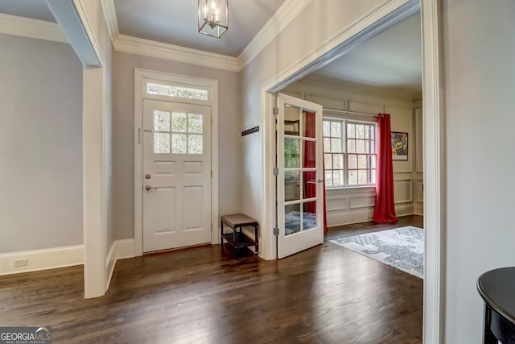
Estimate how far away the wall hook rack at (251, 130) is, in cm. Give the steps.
Endpoints: (240, 132), (259, 126)
Physical size ~ 28.6 cm
Size in the image = sqrt((259 - 240)**2 + (132 - 126)**2) = 20 px
Focal length ~ 240 px
Distance = focal length * physical size / size in the image = 240 * 28.6 / 20 = 343.2 cm
